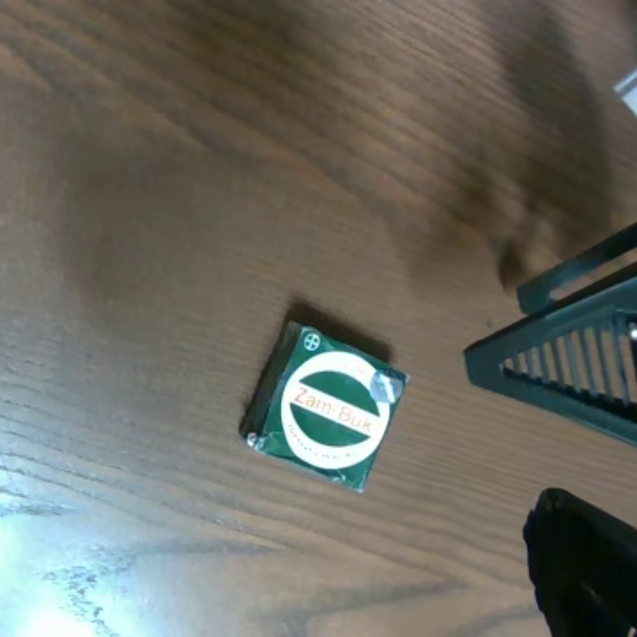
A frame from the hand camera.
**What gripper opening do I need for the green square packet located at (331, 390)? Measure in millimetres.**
65

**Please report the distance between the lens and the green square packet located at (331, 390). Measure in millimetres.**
270

